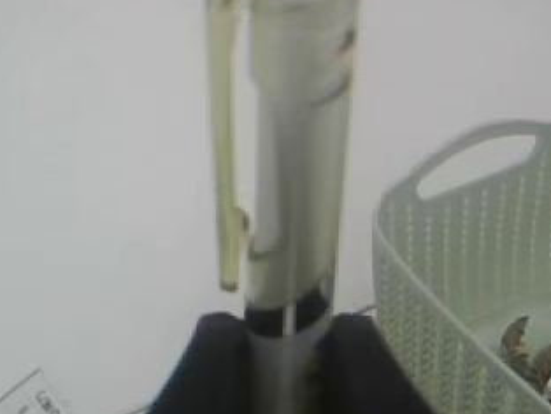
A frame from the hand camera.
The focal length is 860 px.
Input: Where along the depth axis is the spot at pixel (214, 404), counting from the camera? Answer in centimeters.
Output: 9.4
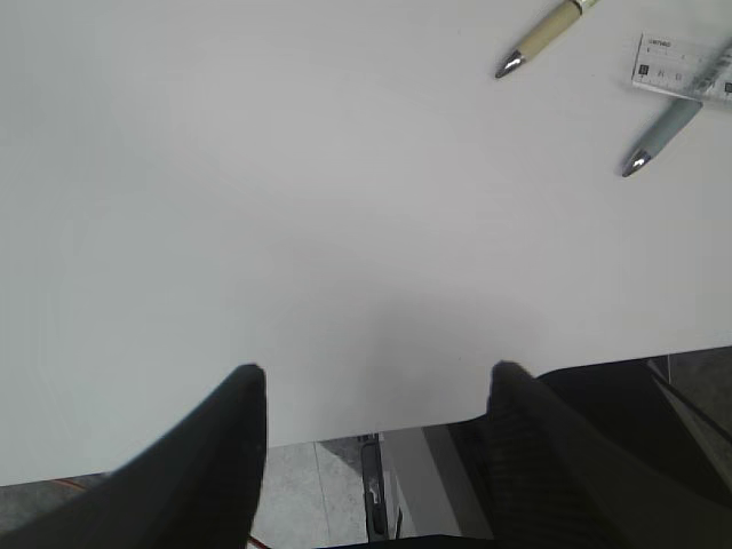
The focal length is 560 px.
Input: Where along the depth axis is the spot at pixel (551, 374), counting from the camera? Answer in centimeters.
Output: 34.9
